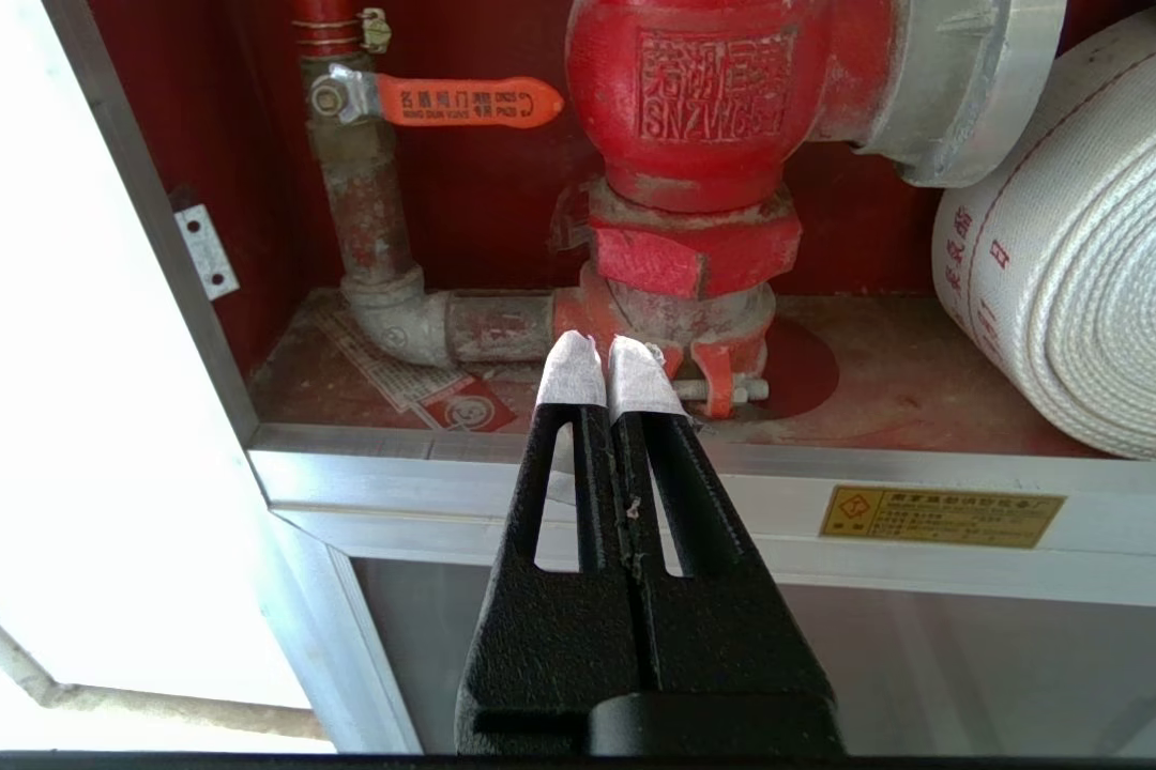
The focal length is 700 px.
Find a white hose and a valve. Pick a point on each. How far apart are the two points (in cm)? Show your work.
White hose: pixel (1080, 239), depth ≈ 25.7 cm
Valve: pixel (514, 103), depth ≈ 25.4 cm
Gap in the image plane ≈ 21.7 cm
Depth gap = 25.7 - 25.4 = 0.3 cm
Total distance = √(gap in the image plane² + depth gap²) = √(21.7² + 0.3²) = 21.7 cm
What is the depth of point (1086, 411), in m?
0.293
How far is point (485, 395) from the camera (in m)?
0.368
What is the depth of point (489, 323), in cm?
35.5
